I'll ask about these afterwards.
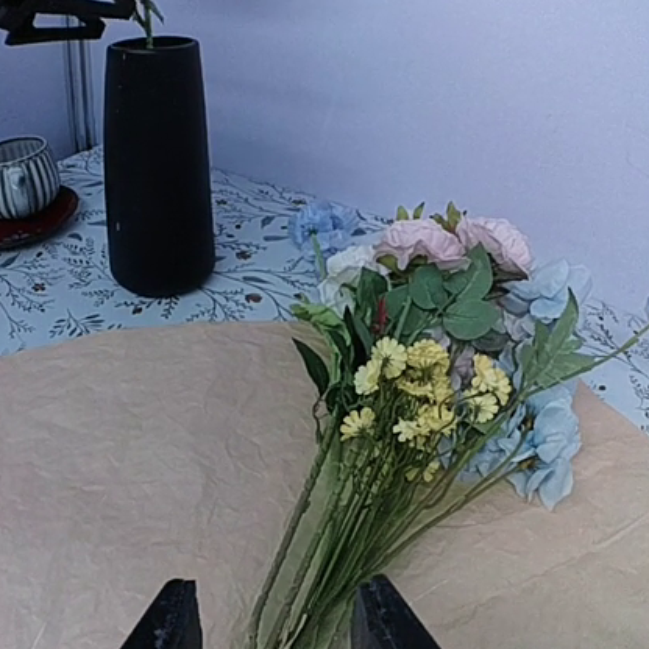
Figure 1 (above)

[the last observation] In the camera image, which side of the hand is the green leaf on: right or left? right
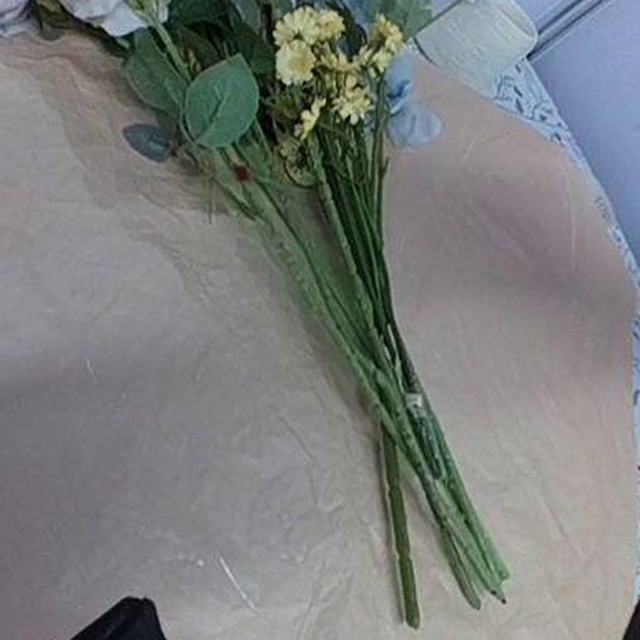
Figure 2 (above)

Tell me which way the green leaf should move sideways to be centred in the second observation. right
